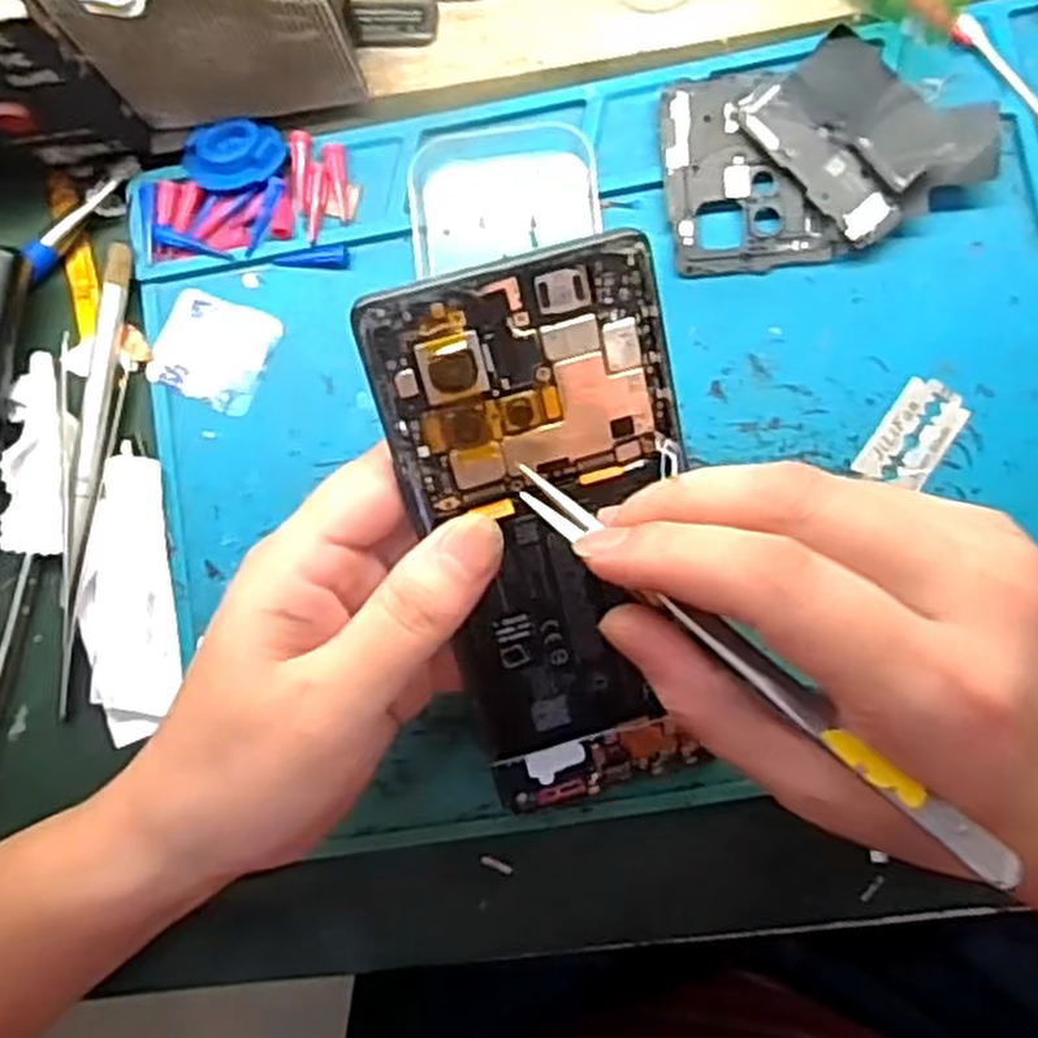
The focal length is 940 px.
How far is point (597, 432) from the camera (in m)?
0.26
